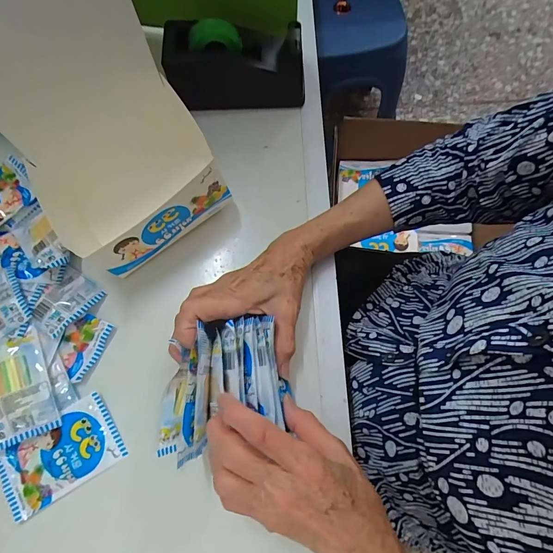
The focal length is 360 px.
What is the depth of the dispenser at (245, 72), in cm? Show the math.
Endpoints: (161, 63), (303, 64)
True size ~ 15.5 cm
Size in the image = sqrt((303 - 161)**2 + (64 - 63)**2) = 142 px
Depth = focal length * true size / size in the image = 360 * 15.5 / 142 = 39.3 cm
